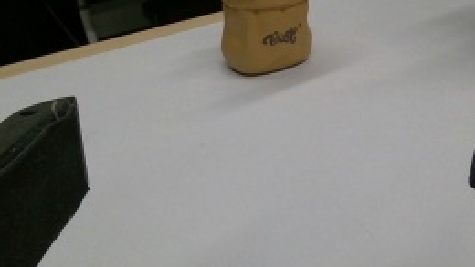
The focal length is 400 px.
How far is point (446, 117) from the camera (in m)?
0.276
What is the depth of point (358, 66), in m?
0.357
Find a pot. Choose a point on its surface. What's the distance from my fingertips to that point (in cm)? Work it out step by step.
Where the fingertips would meet: at (285, 116), depth ≈ 11.2 cm
Pot: at (267, 22), depth ≈ 33.2 cm
Ahead = object depth - fingertip depth = 33.2 - 11.2 = 22.0 cm
Right of the fingertips ≈ 0.5 cm
Down from the fingertips ≈ -7.5 cm
Straight-line distance = √(ahead² + right² + down²) = √(22.0² + 0.5² + (-7.5)²) = 23.2 cm
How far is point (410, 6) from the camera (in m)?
0.491
